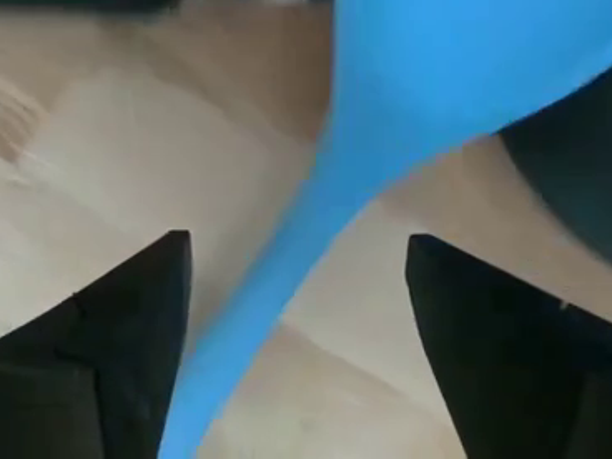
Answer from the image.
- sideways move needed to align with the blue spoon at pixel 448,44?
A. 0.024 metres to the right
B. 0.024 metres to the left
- A
